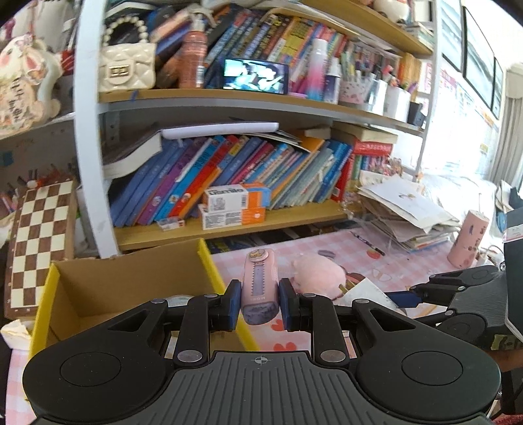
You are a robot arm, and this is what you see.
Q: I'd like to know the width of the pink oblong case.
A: 0.8 in
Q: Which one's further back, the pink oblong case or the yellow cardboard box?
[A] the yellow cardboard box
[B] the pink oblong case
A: [A]
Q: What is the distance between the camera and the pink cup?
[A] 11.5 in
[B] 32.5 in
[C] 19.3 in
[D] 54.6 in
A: [C]
